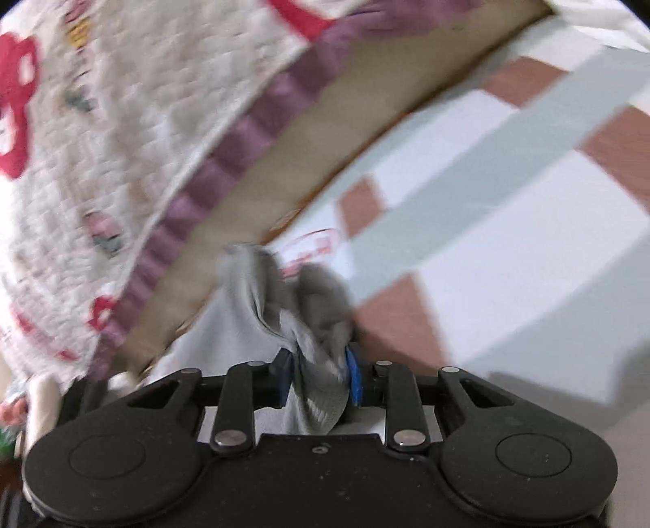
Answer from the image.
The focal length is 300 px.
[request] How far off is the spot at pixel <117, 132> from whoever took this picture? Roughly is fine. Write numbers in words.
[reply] twenty-four centimetres
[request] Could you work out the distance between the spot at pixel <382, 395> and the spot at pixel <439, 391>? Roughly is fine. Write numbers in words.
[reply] two centimetres
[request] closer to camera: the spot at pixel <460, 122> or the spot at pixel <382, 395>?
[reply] the spot at pixel <382, 395>
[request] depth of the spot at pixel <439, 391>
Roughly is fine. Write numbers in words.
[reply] eight centimetres
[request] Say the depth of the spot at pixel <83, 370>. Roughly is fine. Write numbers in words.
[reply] fifty-six centimetres
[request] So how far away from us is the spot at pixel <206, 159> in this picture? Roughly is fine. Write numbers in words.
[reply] twenty-seven centimetres
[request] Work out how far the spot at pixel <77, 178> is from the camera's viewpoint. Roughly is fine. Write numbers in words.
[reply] twenty-seven centimetres
